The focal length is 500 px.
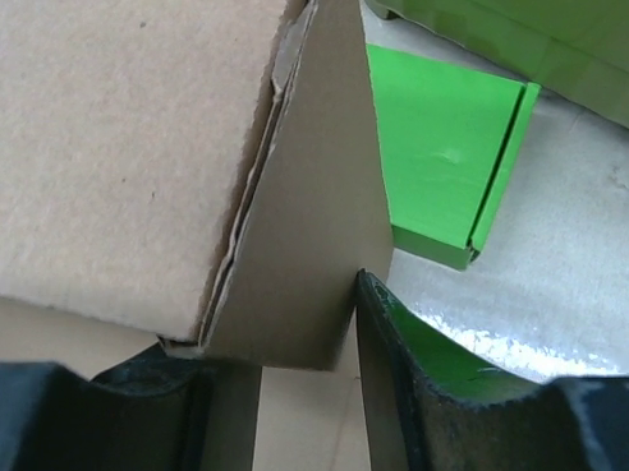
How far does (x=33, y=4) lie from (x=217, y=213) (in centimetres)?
4.3

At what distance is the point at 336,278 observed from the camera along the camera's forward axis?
122mm

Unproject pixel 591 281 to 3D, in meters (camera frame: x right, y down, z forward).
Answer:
(0.119, 0.020, 0.216)

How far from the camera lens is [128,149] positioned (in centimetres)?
6.6

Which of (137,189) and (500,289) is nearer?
(137,189)

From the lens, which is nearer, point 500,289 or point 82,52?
point 82,52

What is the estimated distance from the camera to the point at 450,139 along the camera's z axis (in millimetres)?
216

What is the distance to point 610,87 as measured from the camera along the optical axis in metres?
0.188

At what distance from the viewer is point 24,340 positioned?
0.257 m

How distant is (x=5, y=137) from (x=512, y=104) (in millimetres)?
199

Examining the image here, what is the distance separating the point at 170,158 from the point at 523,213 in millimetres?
199

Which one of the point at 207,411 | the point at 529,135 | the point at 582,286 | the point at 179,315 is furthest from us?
the point at 529,135

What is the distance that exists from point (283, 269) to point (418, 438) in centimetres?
3.3

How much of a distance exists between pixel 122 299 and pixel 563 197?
0.216 m

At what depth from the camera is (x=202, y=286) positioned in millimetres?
62

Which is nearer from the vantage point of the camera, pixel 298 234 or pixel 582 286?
pixel 298 234

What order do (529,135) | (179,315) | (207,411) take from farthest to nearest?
(529,135) → (207,411) → (179,315)

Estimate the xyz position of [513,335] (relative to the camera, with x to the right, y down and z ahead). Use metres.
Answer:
(0.085, 0.043, 0.216)

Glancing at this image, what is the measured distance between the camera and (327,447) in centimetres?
21.8

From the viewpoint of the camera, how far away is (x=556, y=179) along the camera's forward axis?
22.9cm

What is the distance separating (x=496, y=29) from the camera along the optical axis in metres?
0.200

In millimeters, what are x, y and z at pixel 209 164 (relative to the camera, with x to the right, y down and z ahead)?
(-14, -9, 64)

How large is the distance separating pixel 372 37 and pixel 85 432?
0.260 m
